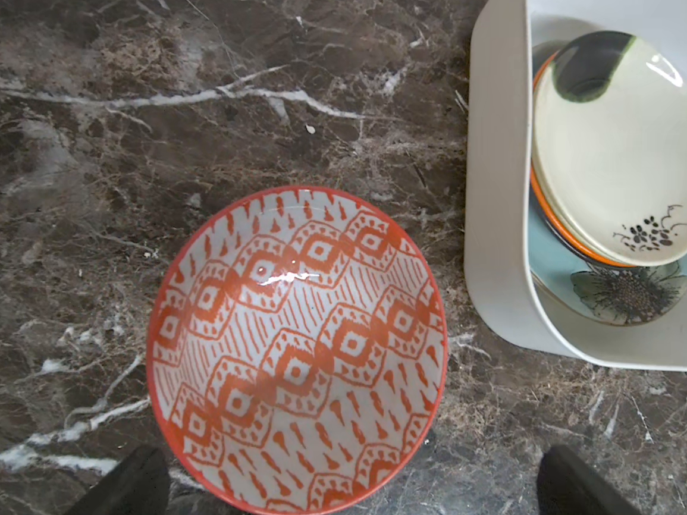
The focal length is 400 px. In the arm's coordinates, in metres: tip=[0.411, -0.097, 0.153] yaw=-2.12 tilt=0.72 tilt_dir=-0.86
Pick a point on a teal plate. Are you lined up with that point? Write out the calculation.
Teal plate: at (614, 287)
Spot straight below the gripper: (292, 404)
Gap right in the image ≈ 0.230 m
Gap up in the image ≈ 0.060 m
Image right, in the arm's axes = (cos(yaw), sin(yaw)) = (cos(-2.12), sin(-2.12)) = (-0.522, -0.853)
Image up, in the arm's axes = (-sin(yaw), cos(yaw)) = (0.853, -0.522)
Move = gap right × image right + gap up × image up = 0.230 × (-0.522, -0.853) + 0.060 × (0.853, -0.522) = (-0.069, -0.228) m
New position = tip + move = (0.411, -0.097) + (-0.069, -0.228) = (0.342, -0.325) m
Distance to move = √((-0.069)² + (-0.228)²) = 0.238 m
Lined up (within 0.02 m)? 0.238 ≥ 0.02, so no
